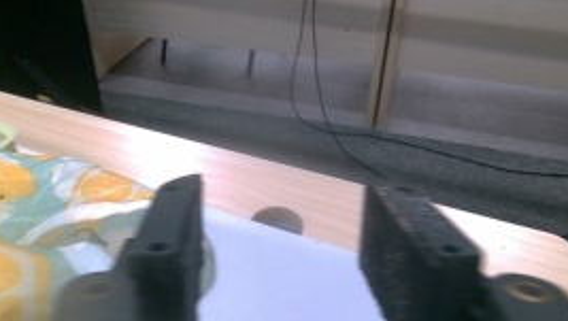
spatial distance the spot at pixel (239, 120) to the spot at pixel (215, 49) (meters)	0.55
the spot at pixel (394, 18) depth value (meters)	1.39
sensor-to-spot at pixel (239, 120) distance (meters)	1.71
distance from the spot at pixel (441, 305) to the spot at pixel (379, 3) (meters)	1.41
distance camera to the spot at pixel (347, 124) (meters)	1.67
